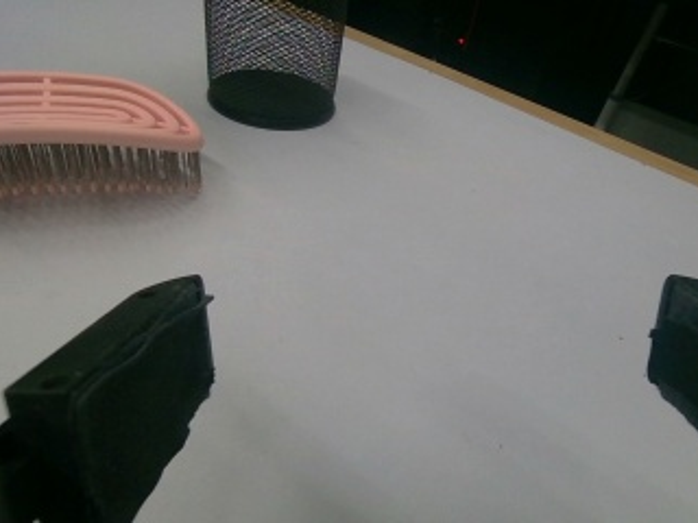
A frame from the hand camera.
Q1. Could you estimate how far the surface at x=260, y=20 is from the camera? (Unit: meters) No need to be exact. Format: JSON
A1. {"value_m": 0.26}

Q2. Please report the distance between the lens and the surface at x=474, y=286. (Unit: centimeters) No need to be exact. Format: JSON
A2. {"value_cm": 21}

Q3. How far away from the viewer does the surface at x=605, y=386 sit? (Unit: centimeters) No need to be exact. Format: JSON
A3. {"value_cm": 18}

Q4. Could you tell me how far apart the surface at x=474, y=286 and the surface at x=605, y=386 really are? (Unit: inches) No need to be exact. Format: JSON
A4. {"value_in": 3}

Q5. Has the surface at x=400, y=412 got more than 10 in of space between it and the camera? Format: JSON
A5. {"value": false}

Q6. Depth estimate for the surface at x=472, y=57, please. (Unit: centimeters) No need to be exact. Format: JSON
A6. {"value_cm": 192}

